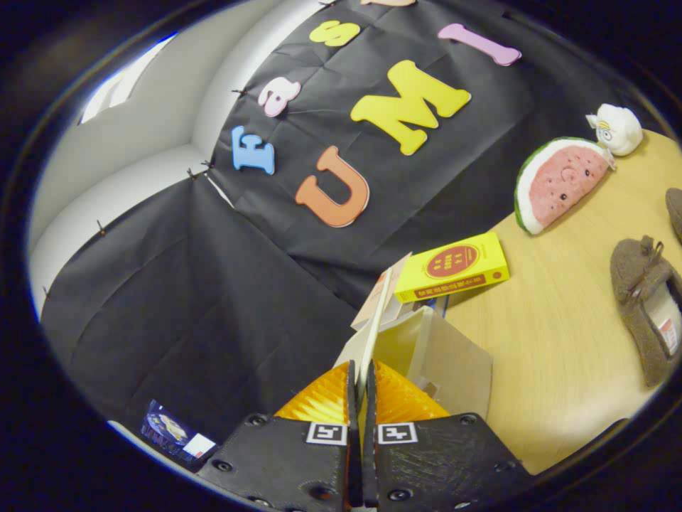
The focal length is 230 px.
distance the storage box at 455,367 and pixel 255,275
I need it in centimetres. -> They're about 100.4 centimetres apart.
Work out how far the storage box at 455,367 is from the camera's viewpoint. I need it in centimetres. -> Its depth is about 20.1 centimetres.
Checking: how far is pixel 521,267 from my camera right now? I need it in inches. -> About 14.3 inches.
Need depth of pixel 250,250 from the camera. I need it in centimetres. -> Pixel 250,250 sits about 110.3 centimetres away.
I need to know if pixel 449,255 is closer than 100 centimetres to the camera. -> yep
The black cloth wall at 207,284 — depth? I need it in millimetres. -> Roughly 929 millimetres from the viewpoint.
